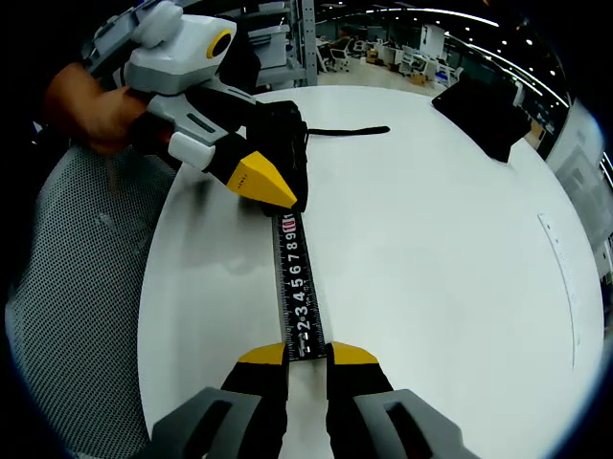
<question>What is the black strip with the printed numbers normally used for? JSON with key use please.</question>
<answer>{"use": "measuring lengths"}</answer>
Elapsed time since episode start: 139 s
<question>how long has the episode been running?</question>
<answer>139 s</answer>
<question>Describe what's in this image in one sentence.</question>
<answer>Two grippers with yellow-tipped jaws hold a black measuring tape with white numbers stretched over a white round-edged table, with an office area in the background.</answer>
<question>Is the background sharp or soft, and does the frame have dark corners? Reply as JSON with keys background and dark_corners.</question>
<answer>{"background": "soft", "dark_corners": true}</answer>
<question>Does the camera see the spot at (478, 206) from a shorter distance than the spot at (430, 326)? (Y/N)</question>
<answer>N</answer>
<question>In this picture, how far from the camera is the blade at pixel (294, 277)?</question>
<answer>14 cm</answer>
